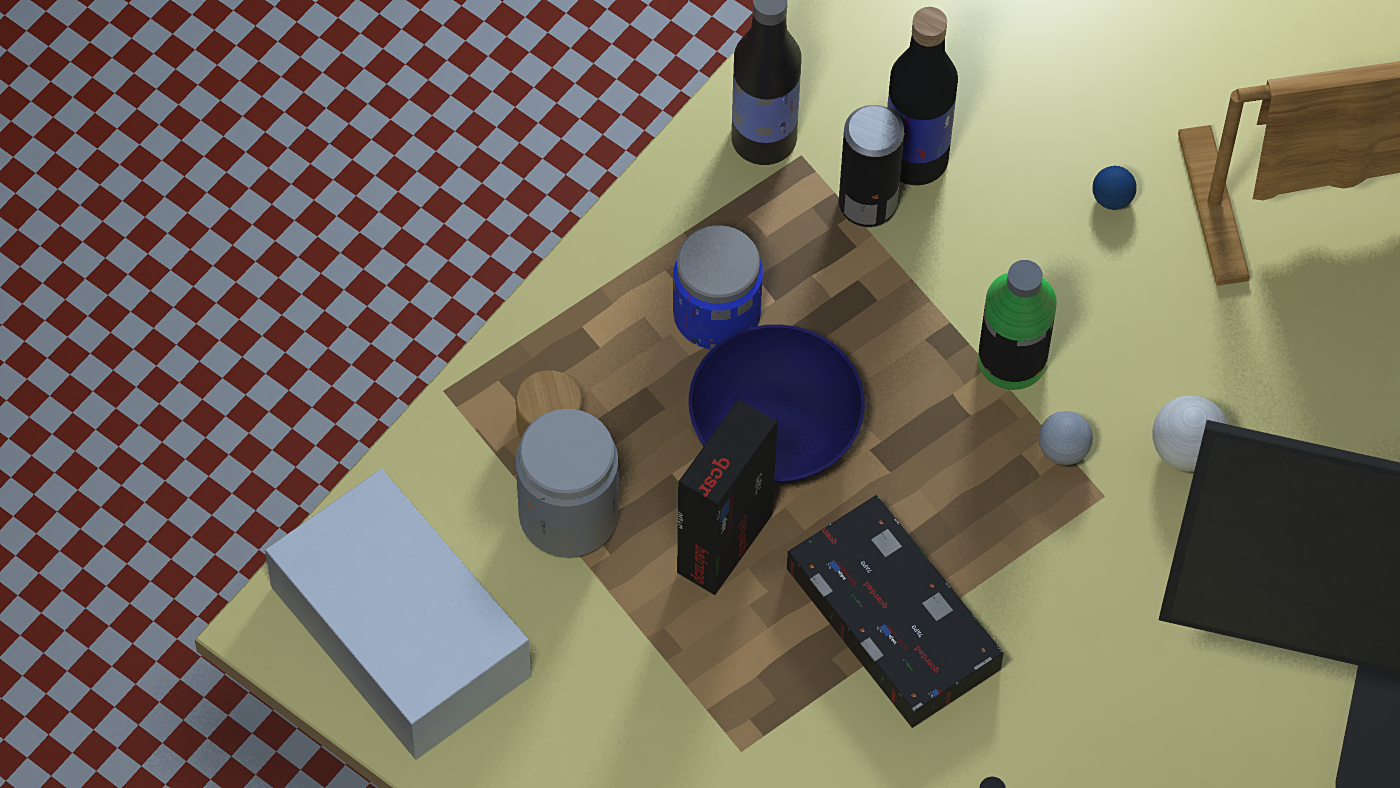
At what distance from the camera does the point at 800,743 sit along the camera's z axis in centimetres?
383.7

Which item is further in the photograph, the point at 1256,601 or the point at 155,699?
the point at 155,699

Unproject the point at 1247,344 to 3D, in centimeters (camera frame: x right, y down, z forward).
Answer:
(48.7, -4.4, 401.9)

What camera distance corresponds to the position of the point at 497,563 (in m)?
3.912

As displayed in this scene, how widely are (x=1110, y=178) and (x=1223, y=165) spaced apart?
0.107 meters

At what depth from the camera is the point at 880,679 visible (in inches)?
151.44

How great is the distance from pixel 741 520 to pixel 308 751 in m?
0.874

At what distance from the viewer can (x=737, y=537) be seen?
12.671 ft

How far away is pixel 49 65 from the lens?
4.930 m

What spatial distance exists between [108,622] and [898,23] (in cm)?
107.8

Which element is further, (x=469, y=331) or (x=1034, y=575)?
(x=469, y=331)

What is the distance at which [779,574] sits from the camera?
12.827 ft

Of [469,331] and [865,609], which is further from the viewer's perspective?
[469,331]

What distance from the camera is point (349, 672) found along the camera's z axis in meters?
3.839

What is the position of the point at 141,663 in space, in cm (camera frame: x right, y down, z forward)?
(-57.0, 27.5, 460.3)

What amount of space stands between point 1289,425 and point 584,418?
2.084 ft

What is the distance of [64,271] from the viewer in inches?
189.45
